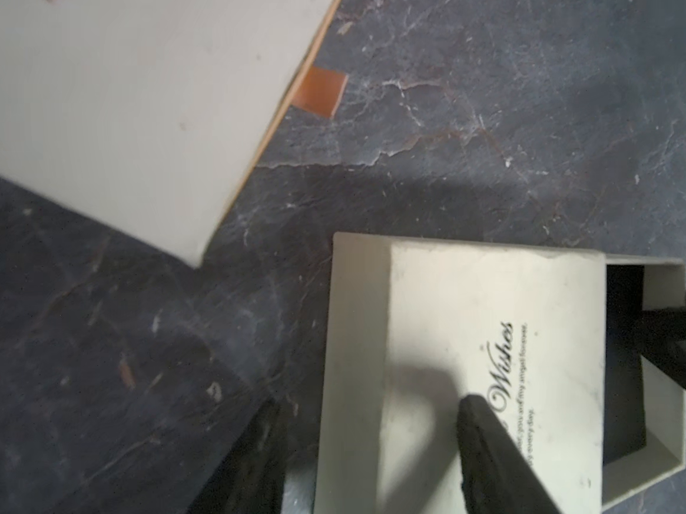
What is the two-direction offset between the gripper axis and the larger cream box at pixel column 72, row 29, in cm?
4.8cm left / 8.2cm up
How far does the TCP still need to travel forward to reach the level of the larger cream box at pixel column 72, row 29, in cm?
~0.6cm
